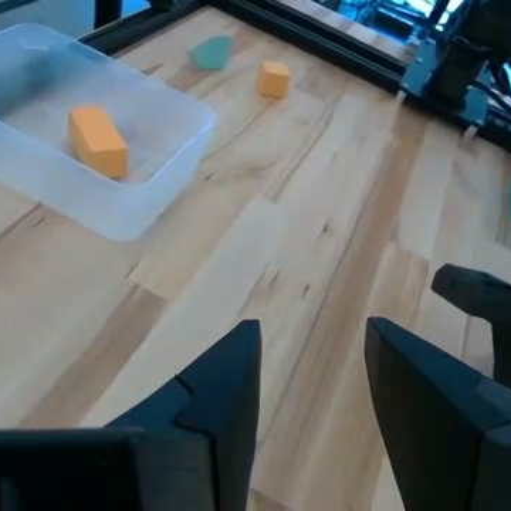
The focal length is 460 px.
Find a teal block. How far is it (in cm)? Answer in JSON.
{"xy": [210, 56], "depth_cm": 56.9}
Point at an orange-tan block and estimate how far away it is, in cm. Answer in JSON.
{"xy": [273, 83], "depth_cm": 54.2}
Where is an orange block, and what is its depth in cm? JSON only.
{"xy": [97, 141], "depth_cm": 37.1}
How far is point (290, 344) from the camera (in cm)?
33.8
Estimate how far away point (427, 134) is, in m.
0.600
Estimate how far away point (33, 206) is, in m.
0.350
